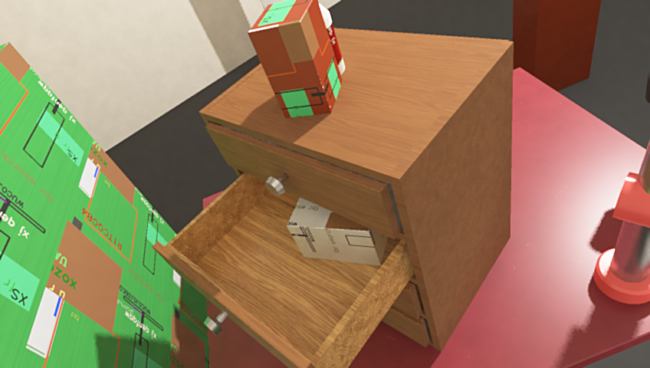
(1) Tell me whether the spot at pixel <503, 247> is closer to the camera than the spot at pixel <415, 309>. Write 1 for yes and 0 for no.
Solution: 0
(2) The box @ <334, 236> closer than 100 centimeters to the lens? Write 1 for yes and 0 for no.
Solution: 1
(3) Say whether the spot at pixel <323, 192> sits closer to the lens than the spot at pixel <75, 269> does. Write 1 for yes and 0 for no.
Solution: 1
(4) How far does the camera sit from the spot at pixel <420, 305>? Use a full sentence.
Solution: The depth of the spot at pixel <420, 305> is 58.7 centimeters.
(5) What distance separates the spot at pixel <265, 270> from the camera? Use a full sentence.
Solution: The z-distance from the camera to the spot at pixel <265, 270> is 61.1 centimeters.
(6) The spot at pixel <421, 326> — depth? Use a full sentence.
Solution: From where the picture was taken, the spot at pixel <421, 326> is about 60.8 centimeters away.
